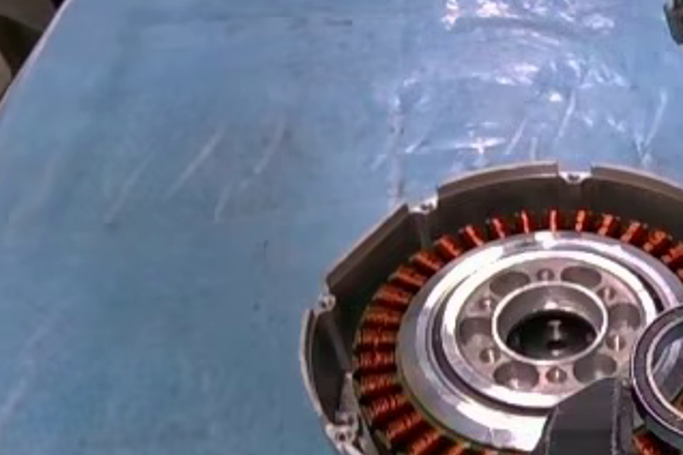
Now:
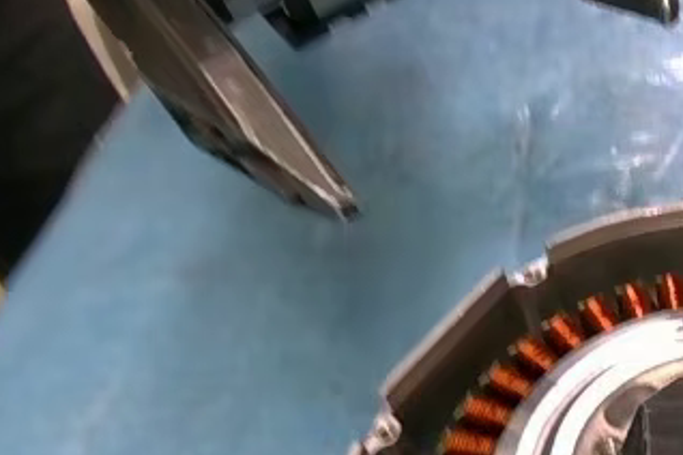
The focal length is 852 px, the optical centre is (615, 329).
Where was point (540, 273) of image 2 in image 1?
[432, 205]
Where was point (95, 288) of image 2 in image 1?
[23, 237]
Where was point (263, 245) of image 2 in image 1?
[177, 203]
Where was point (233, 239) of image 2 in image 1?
[148, 198]
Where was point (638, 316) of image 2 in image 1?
[502, 237]
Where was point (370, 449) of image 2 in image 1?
[315, 313]
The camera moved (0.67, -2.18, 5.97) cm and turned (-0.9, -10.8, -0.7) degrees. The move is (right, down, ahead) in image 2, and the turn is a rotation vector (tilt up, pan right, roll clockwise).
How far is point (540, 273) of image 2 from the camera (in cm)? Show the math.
In image 1: (432, 205)
Lens distortion: small
With the camera's turn undone = (432, 205) rotated by (0.9, 10.8, 0.7) degrees = (597, 193)
Shift in y = 193 - 273 = -80 px
Pixels from centre = 193 - 329 = -136 px
Depth = (focal length × move down - pixels from centre × move ahead) / shift = (852 × (-2.18) - (-136) × 5.97) / (-80) = (-1857.36 - (-811.92)) / (-80) = -1045.44 / (-80) = 13.1 cm
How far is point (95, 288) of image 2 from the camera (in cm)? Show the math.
In image 1: (23, 237)
Lens distortion: too large to triangulate
Depth ≈ 20.4 cm
